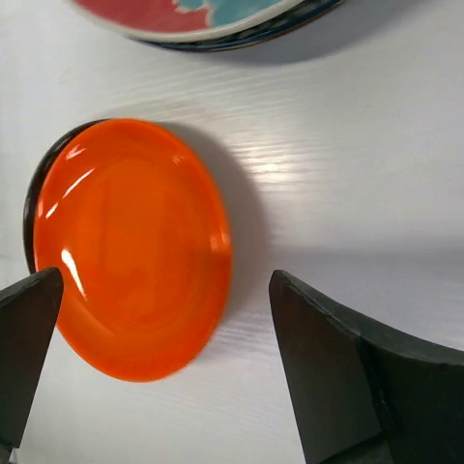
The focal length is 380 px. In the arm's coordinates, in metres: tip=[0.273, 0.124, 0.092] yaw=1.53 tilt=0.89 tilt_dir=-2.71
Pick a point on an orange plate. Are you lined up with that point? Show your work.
Orange plate: pixel (132, 226)
Where the gripper would land if lowered straight down: (223, 254)
Offset right in the picture ≈ -0.063 m
Offset up in the picture ≈ 0.011 m
Picture right, in the arm's axes = (cos(yaw), sin(yaw)) = (cos(1.53), sin(1.53)) = (0.041, 0.999)
Picture up, in the arm's axes = (-sin(yaw), cos(yaw)) = (-0.999, 0.041)
Move = offset right · picture right + offset up · picture up = -0.063 · (0.041, 0.999) + 0.011 · (-0.999, 0.041) = (-0.014, -0.062) m
New position = tip + move = (0.273, 0.124) + (-0.014, -0.062) = (0.259, 0.062) m
Distance to move = √((-0.014)² + (-0.062)²) = 0.064 m
Lined up (within 0.02 m)? 0.064 ≥ 0.02, so no
